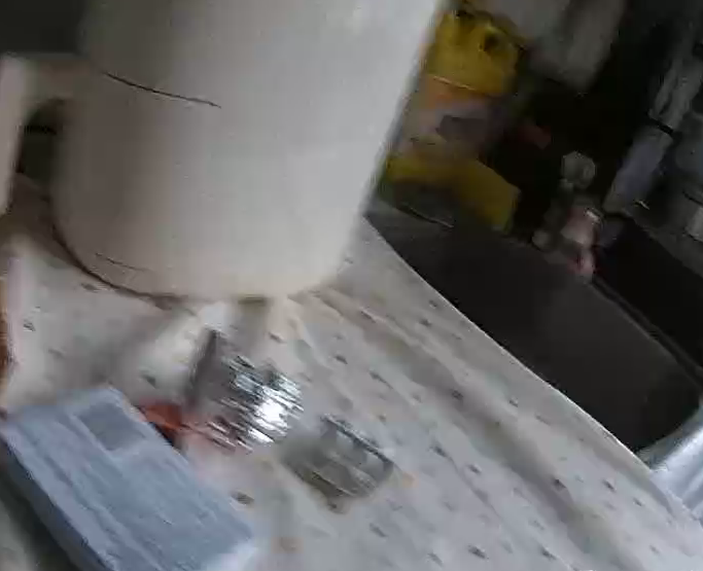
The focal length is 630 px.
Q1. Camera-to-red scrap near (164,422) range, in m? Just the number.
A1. 0.287

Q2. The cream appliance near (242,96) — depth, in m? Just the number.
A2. 0.326

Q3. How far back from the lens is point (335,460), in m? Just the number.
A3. 0.321

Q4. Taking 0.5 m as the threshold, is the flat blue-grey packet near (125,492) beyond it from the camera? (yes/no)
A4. no

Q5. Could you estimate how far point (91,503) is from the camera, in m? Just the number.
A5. 0.216

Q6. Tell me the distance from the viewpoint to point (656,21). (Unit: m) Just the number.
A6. 0.718

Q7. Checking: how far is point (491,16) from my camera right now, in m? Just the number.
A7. 0.659

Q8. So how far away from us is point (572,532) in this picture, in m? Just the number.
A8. 0.334

